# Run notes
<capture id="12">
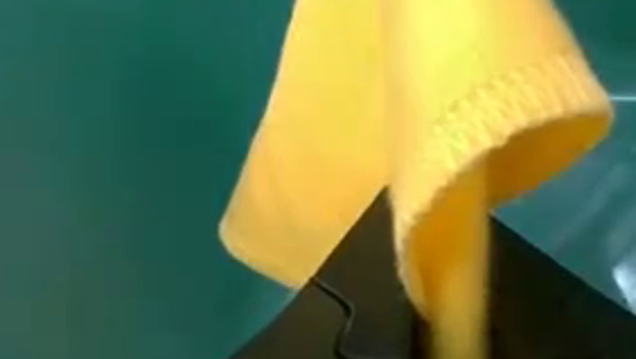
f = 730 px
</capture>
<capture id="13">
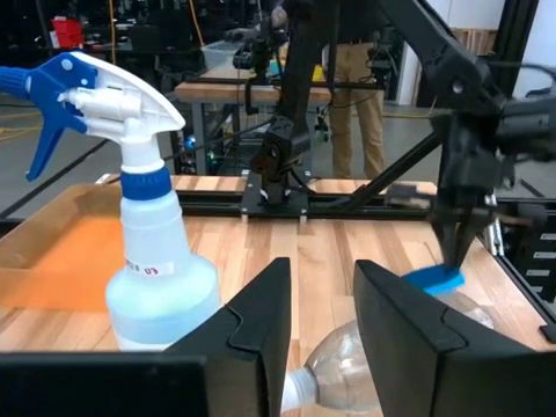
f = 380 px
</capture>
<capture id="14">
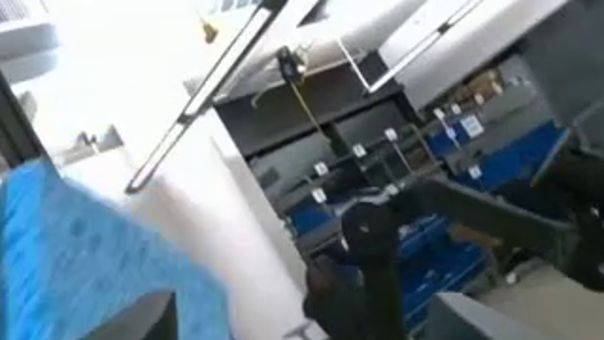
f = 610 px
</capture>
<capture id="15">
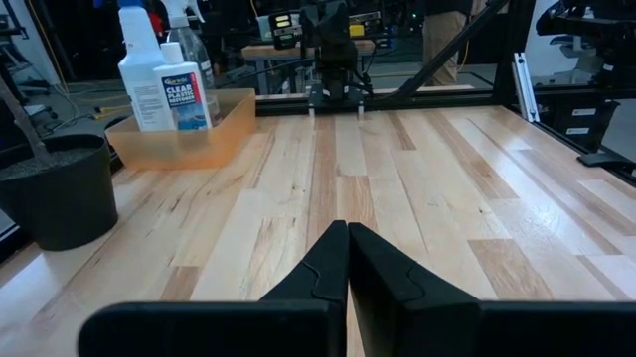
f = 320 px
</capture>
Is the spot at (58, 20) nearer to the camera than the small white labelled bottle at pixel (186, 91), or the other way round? the small white labelled bottle at pixel (186, 91)
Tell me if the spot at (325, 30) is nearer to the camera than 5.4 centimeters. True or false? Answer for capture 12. false
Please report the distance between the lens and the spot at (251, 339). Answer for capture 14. 467.3 centimeters
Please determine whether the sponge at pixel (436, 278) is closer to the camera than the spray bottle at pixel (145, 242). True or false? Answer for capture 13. false
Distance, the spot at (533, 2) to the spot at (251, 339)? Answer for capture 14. 378.6 centimeters
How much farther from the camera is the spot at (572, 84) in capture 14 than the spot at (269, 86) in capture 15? 345.9 centimeters
